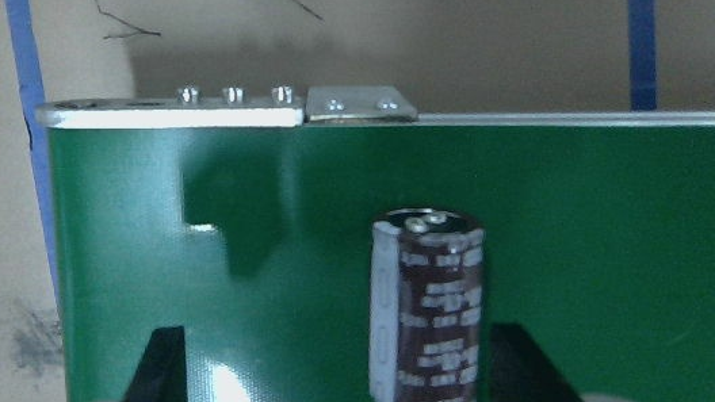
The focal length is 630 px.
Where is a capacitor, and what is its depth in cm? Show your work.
Position in the image: (427, 251)
Endpoints: (370, 314), (479, 317)
Span in the image = sqrt((479 - 370)**2 + (317 - 314)**2) = 109 px
Actual span ~ 3.1 cm
Distance = focal length * actual span / span in the image = 630 * 3.1 / 109 = 17.9 cm
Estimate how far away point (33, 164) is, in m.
0.264
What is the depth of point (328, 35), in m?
0.248
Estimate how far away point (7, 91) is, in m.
0.260
